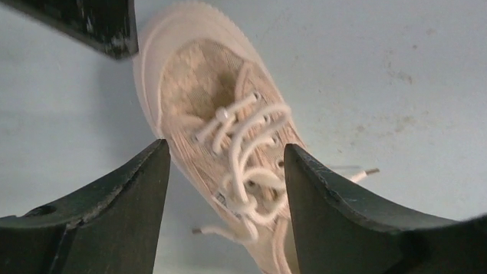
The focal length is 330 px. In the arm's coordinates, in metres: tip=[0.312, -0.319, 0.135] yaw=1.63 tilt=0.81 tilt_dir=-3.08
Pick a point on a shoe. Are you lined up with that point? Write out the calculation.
Shoe: at (214, 106)
Going straight down, the gripper lands at: (224, 129)
Gap right in the image: about -0.007 m
Gap up in the image: about 0.014 m
Image right, in the arm's axes = (cos(yaw), sin(yaw)) = (cos(1.63), sin(1.63)) = (-0.059, 0.998)
Image up, in the arm's axes = (-sin(yaw), cos(yaw)) = (-0.998, -0.059)
Move = gap right * image right + gap up * image up = -0.007 * (-0.059, 0.998) + 0.014 * (-0.998, -0.059) = (-0.014, -0.008) m
Target = tip + move = (0.312, -0.319) + (-0.014, -0.008) = (0.298, -0.327) m
Length of the move = sqrt((-0.014)^2 + (-0.008)^2) = 0.016 m
Lined up (within 0.02 m)? 0.016 < 0.02, so yes
